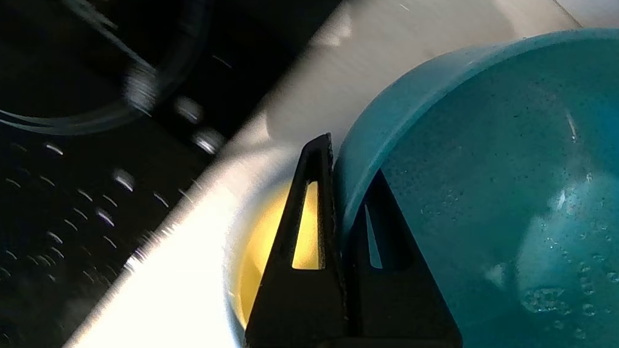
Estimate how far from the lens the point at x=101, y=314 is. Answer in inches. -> 10.6 inches, roughly.
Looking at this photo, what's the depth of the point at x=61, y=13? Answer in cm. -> The camera is 24.4 centimeters from the point at x=61, y=13.
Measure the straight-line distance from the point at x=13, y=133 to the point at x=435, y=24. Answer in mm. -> My estimate is 300 millimeters.
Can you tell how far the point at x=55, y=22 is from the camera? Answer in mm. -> About 244 millimeters.
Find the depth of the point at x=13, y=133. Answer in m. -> It's about 0.246 meters away.
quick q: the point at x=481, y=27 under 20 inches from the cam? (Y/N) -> Y
